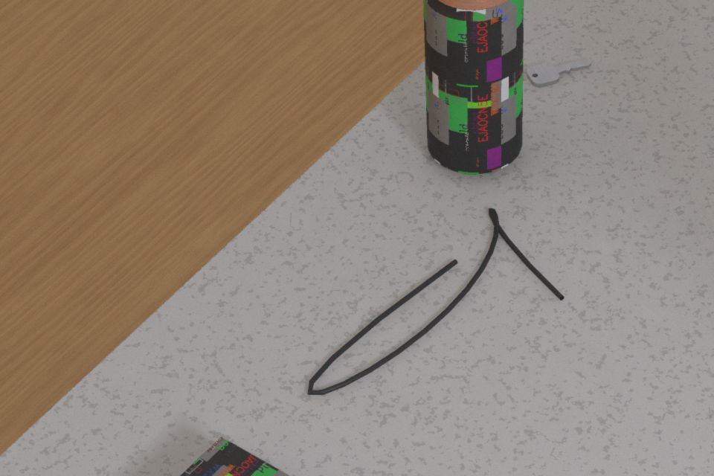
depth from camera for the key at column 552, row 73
Measured from the camera, the key at column 552, row 73 is 1.54 m away.
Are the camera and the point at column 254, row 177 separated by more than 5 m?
No
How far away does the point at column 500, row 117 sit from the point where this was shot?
The range from the camera to the point at column 500, row 117 is 1.44 m.
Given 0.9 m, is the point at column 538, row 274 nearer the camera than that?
No
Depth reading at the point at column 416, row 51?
The camera sees the point at column 416, row 51 at a depth of 2.97 m.
